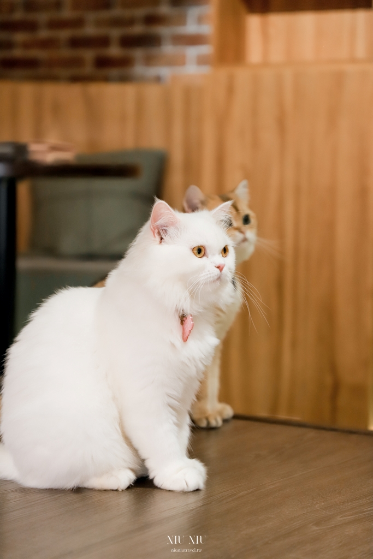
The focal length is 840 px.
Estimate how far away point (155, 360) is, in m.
2.00
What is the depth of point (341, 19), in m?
3.40
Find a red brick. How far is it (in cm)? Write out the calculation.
Pixel: (164, 19)
Edges: (142, 19), (185, 19)
Apparent size = 185 - 142 = 43 px
Actual size ≈ 20.0 cm
Distance from the camera = focal length * actual size / apparent size = 840 * 20.0 / 43 = 390.7 cm
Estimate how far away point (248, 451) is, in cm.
229.8
